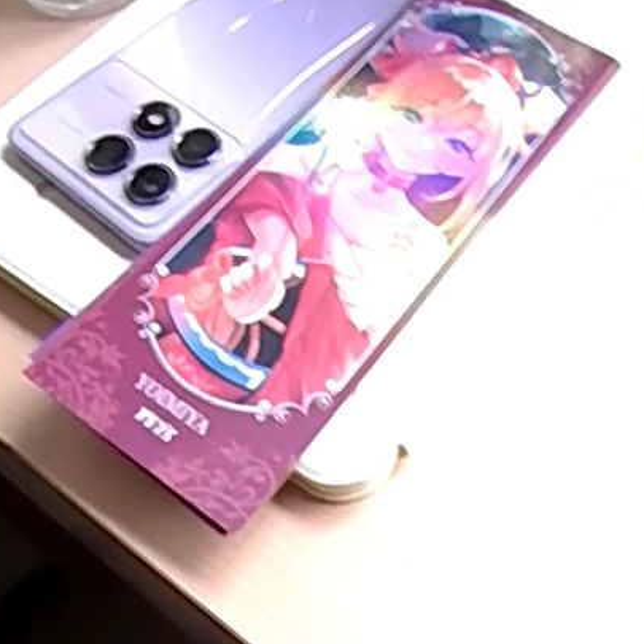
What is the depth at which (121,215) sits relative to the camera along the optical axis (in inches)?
10.60

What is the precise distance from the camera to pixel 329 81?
291 millimetres

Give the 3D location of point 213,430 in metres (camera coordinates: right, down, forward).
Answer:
(-0.027, 0.027, 0.234)

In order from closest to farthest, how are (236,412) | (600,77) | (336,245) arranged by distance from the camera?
1. (236,412)
2. (336,245)
3. (600,77)

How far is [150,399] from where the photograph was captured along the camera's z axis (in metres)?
0.237

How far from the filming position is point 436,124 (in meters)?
0.281

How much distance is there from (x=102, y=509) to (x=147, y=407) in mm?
32

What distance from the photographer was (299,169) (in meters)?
0.273

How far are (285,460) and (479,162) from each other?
0.110m

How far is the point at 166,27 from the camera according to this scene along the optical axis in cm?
31.3

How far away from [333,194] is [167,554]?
0.364 feet

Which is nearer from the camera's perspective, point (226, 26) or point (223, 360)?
point (223, 360)

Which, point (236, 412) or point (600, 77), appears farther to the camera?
point (600, 77)

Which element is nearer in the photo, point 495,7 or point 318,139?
point 318,139

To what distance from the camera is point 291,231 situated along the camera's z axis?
263 millimetres

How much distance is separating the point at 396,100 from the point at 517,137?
40mm

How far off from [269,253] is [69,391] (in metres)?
0.066

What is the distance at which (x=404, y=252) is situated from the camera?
26.0 cm

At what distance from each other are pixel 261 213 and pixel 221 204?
12 mm

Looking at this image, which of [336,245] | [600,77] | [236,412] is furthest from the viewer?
[600,77]

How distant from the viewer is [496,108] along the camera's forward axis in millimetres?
284

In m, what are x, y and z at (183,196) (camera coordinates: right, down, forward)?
(-0.041, -0.037, 0.269)

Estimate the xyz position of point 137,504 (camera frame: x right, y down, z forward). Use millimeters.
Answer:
(-49, 48, 245)
